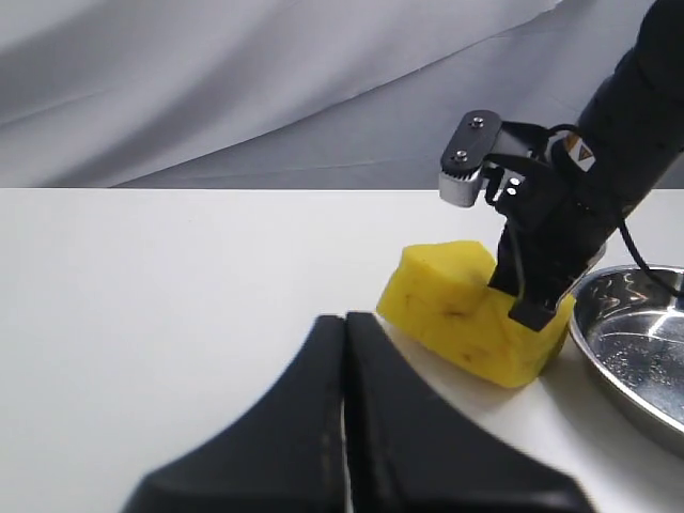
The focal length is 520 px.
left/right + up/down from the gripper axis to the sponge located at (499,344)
Right by 109 mm and down by 129 mm.
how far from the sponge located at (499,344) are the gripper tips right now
273 mm.
